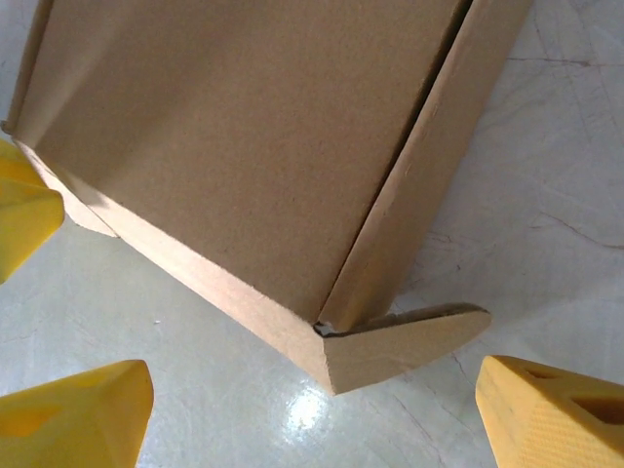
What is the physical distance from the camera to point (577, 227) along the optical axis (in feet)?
0.354

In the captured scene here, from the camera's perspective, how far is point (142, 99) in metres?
0.113

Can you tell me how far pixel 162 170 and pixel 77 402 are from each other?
6.1 centimetres

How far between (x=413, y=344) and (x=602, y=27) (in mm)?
105

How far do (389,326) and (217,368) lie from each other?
3.65 inches

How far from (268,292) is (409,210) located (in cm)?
3.9

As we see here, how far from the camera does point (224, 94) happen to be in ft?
0.329

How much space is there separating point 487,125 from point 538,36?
29 millimetres

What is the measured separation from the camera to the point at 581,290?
107 mm

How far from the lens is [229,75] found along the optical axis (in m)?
0.100

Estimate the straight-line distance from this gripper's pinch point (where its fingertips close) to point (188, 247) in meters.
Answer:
0.046

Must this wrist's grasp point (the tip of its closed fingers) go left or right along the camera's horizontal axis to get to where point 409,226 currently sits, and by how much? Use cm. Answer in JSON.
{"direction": "right", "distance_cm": 2.5}

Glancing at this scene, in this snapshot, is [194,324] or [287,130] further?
[194,324]

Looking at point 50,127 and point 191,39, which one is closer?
point 191,39

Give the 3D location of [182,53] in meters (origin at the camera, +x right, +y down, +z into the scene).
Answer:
(-0.035, -0.052, 0.108)

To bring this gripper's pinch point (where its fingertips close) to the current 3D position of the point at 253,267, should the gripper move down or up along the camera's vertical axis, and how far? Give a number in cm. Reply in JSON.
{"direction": "up", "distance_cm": 2.7}

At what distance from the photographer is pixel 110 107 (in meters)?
0.120

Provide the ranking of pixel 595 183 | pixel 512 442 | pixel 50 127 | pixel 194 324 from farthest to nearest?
pixel 194 324 > pixel 50 127 > pixel 595 183 > pixel 512 442

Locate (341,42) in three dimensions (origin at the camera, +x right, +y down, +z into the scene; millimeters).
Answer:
(8, -44, 88)

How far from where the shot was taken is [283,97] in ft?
0.305

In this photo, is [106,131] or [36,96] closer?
[106,131]

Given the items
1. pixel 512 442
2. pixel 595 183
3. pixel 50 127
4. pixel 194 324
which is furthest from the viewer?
pixel 194 324

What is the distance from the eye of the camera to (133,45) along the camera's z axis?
0.118 meters

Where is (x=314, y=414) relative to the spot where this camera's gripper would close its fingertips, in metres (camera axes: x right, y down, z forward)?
(0.001, 0.030, 0.046)

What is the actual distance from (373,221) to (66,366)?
197 millimetres

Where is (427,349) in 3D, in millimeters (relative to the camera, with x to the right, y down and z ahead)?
(33, 32, 106)

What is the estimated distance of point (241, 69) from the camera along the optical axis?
0.099 meters
